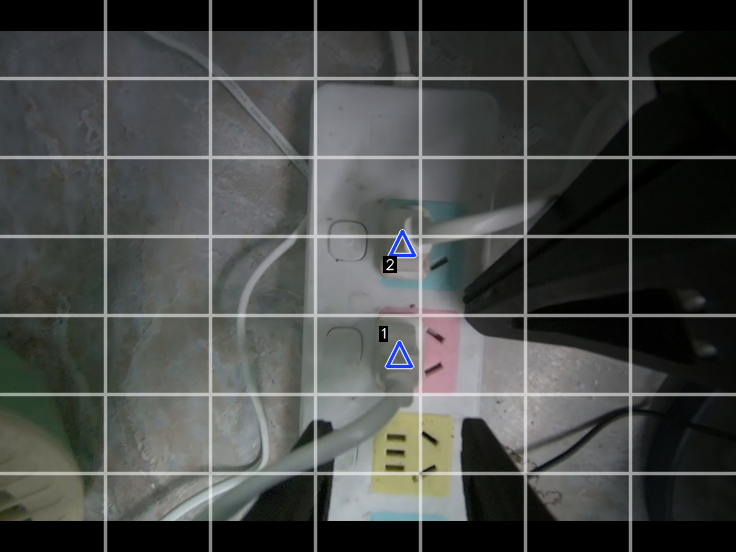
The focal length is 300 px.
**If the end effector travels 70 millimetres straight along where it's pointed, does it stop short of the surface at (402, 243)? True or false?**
False.

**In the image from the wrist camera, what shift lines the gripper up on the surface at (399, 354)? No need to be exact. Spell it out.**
One millimetre right / eleven millimetres up.

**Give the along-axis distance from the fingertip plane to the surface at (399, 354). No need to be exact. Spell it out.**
Twenty-one millimetres.

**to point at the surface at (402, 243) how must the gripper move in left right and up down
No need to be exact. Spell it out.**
Two millimetres right / forty-seven millimetres up.

